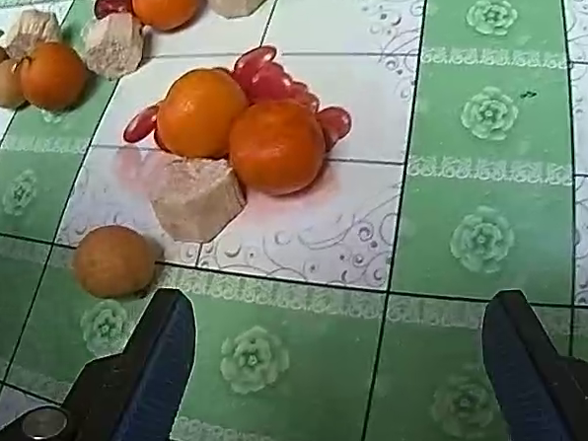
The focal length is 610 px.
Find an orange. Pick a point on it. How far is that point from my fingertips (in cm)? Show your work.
Where the fingertips would meet: pixel (331, 317), depth ≈ 12.9 cm
Orange: pixel (274, 140), depth ≈ 19.8 cm
Ahead = object depth - fingertip depth = 19.8 - 12.9 = 6.9 cm
Right of the fingertips ≈ -1.8 cm
Down from the fingertips ≈ -4.0 cm
Total distance = √(ahead² + right² + down²) = √(6.9² + (-1.8)² + (-4.0)²) = 8.2 cm
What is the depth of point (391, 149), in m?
0.216
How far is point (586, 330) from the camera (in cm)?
16.6
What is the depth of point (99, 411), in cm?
7.7
